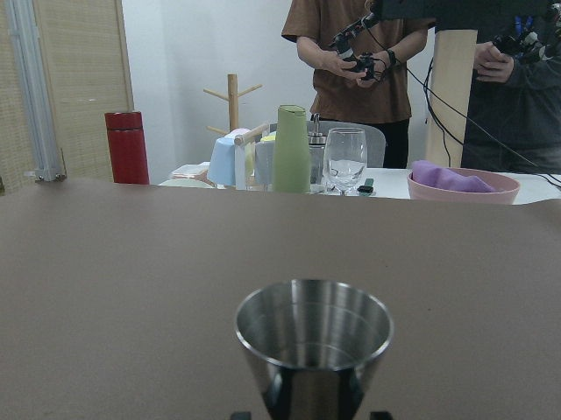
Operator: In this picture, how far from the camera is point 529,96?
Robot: 135.0 centimeters
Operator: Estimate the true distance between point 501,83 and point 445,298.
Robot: 122.8 centimeters
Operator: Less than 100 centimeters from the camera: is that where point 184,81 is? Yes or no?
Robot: No
